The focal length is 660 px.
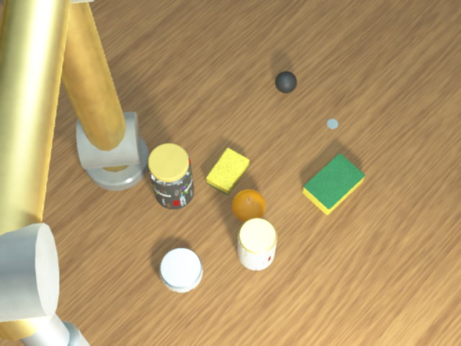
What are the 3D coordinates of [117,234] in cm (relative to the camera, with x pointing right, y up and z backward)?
(-23.5, -12.7, -136.1)

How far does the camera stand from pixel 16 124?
2.486 feet

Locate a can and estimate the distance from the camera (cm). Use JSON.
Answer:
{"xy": [181, 269], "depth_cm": 129.2}

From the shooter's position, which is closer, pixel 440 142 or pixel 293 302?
pixel 293 302

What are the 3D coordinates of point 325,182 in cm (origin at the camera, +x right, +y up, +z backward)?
(19.7, -1.9, -137.0)

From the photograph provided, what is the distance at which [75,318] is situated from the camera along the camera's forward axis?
128.7 centimetres

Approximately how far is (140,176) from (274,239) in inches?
13.29

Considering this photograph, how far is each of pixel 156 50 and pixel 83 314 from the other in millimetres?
637

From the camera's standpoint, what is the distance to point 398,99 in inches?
58.88

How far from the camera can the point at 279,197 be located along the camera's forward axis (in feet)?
4.57

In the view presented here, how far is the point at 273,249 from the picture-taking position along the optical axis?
1.25 metres

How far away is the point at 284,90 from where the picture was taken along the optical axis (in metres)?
1.47

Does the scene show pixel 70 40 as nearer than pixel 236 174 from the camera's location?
Yes

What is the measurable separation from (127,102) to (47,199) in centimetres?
28.3

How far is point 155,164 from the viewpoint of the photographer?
4.136 ft

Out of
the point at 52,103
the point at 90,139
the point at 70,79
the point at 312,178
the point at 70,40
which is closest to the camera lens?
the point at 52,103

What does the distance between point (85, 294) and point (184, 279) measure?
203 mm

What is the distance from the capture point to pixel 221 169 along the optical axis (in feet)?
4.56
